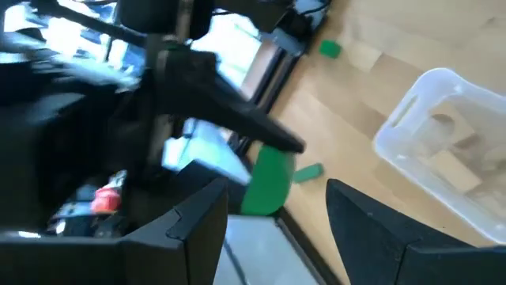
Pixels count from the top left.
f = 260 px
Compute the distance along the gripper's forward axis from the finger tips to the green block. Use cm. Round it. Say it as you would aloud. three centimetres
